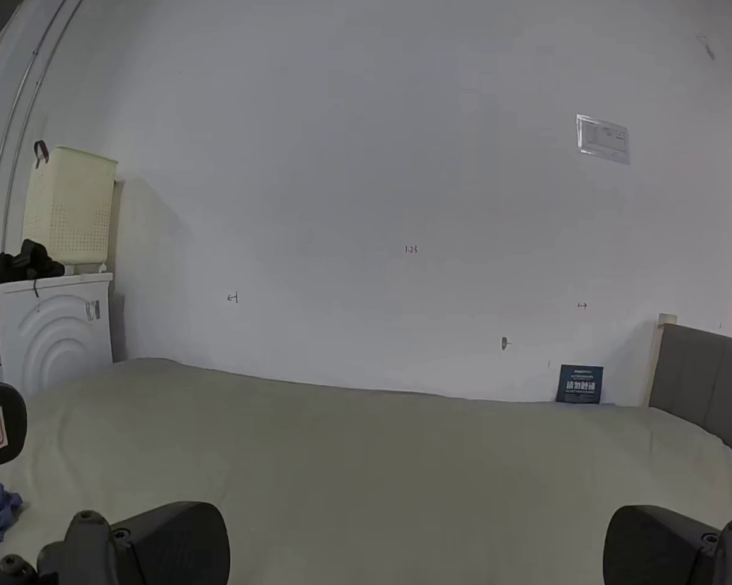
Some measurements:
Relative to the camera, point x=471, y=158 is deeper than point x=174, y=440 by 44 centimeters.
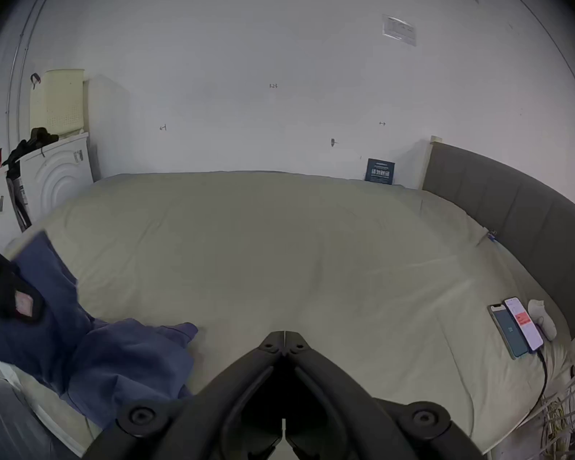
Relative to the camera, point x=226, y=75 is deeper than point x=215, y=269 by 50 centimeters.
